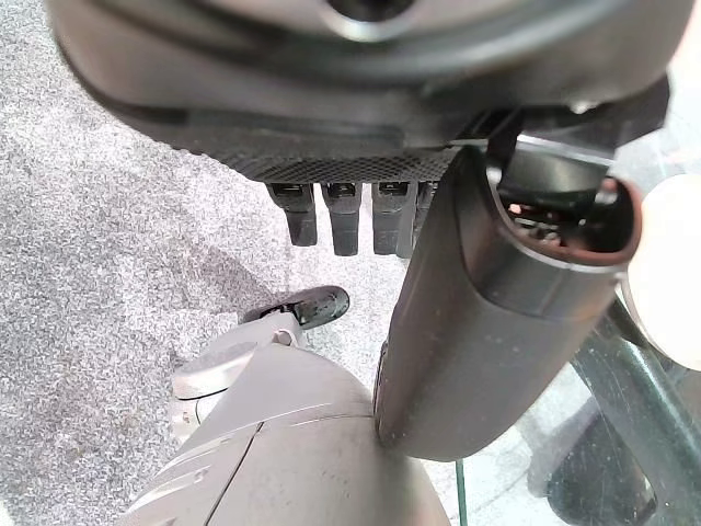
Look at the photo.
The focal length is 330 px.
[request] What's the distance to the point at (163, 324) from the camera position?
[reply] 53.4 cm from the camera.
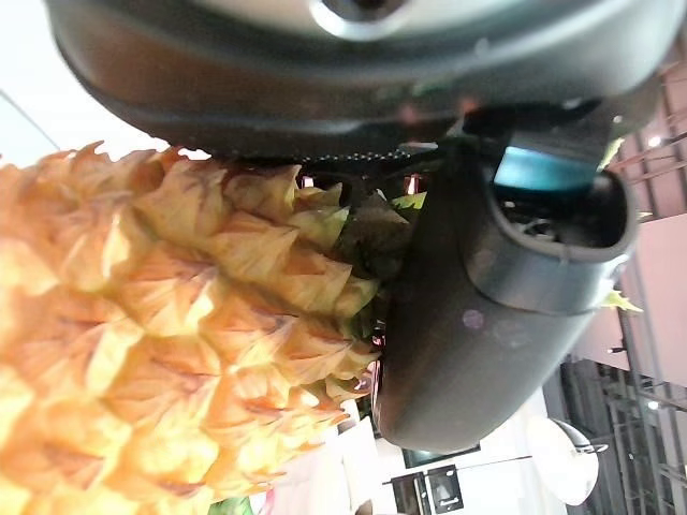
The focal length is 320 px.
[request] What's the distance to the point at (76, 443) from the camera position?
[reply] 6.1 cm from the camera.
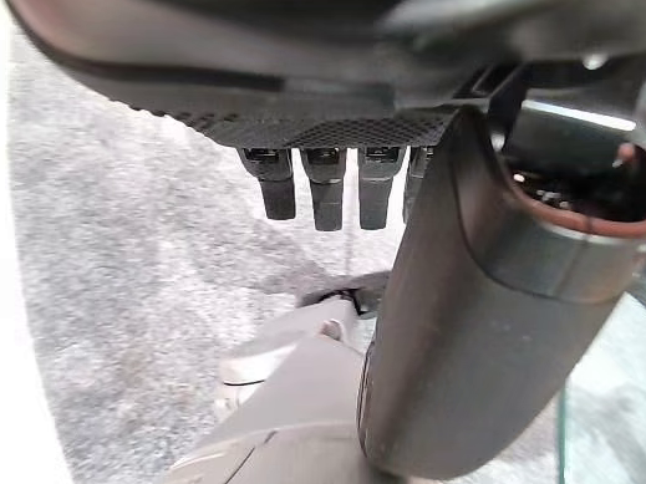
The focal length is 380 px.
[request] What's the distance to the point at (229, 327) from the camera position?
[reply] 58.5 cm from the camera.
